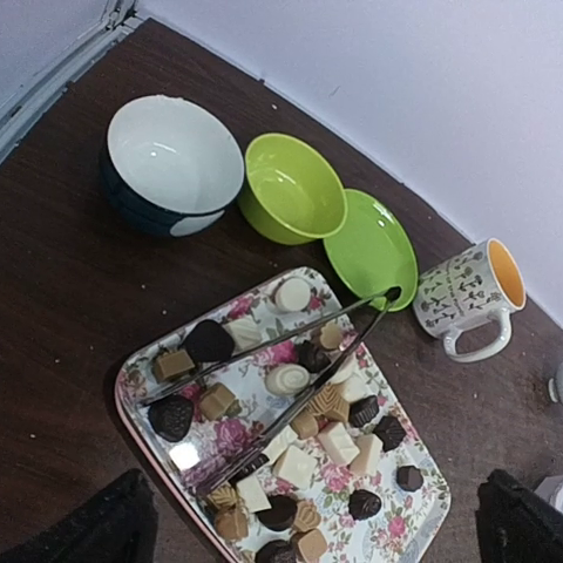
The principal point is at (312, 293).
Can you work out the 3D position of the mug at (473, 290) relative to the camera? Please use x right, y down, z forward and give the numbers in centimeters. 17.3, -0.3, 40.2
